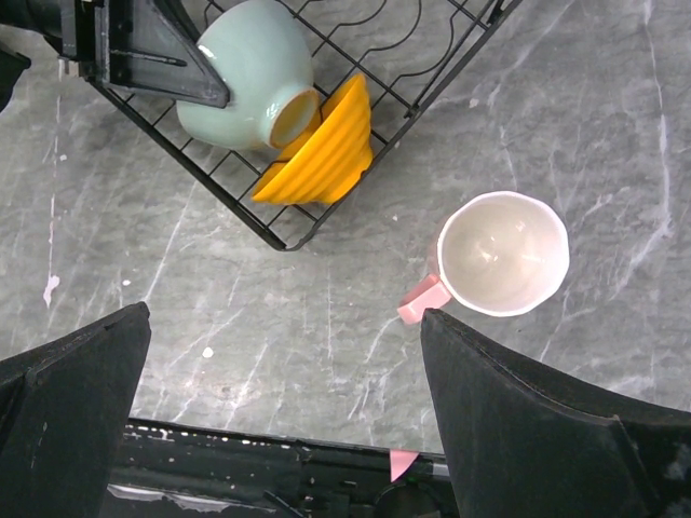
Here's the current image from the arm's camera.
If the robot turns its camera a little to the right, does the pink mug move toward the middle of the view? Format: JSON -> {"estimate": "yes"}
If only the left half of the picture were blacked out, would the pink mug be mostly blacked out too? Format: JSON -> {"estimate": "no"}
